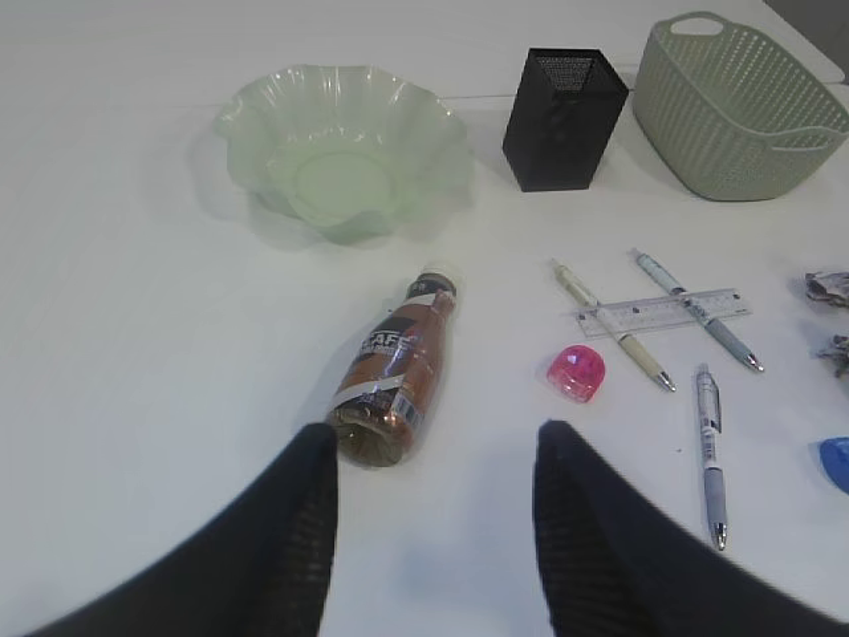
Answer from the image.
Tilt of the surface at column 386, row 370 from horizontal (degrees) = 8 deg
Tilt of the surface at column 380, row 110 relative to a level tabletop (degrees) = 57 deg
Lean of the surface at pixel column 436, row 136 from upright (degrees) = 33 deg
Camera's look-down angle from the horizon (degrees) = 51 deg
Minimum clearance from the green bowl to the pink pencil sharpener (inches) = 6.4 inches
